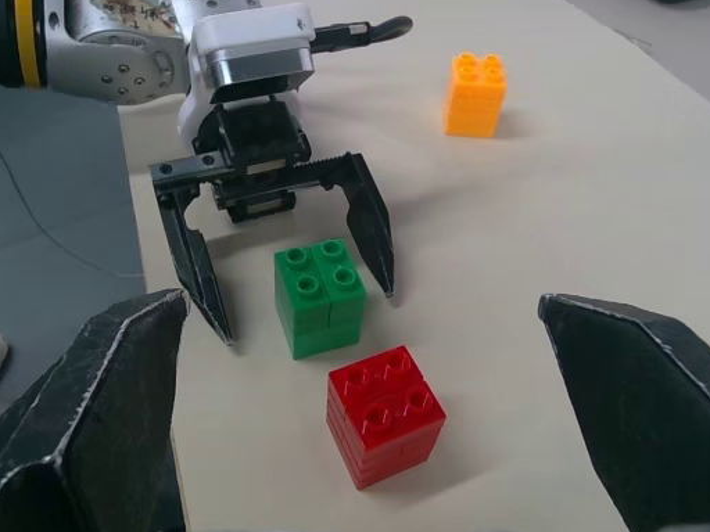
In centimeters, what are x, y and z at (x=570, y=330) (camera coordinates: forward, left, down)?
(9.6, -3.7, 1.1)

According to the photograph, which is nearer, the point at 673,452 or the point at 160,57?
the point at 673,452

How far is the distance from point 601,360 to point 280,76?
18.4cm

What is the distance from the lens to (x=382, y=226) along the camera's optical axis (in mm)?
264

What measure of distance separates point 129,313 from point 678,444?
0.248 ft

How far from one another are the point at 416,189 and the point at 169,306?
0.24 m

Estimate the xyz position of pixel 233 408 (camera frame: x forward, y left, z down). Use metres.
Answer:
(0.224, 0.050, 0.058)

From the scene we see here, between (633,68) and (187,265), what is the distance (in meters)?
0.36

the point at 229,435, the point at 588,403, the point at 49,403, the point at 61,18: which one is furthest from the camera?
the point at 61,18

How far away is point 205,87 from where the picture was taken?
0.24 metres

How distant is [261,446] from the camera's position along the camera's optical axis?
0.705 feet

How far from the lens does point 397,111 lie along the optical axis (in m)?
0.36

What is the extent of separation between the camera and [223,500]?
0.20 m

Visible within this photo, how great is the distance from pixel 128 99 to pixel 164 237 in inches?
3.33

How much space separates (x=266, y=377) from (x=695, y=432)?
0.19 m

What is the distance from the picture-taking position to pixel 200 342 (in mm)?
242

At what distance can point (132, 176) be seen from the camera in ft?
1.03

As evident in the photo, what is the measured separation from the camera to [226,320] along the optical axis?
0.24 metres

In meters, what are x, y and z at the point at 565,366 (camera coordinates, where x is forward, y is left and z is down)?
(0.098, -0.037, 0.018)

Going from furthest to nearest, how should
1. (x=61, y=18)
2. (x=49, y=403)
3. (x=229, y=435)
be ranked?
(x=61, y=18)
(x=229, y=435)
(x=49, y=403)

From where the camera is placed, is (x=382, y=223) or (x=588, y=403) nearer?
(x=588, y=403)

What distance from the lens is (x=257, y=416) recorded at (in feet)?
0.73

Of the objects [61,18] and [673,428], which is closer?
[673,428]
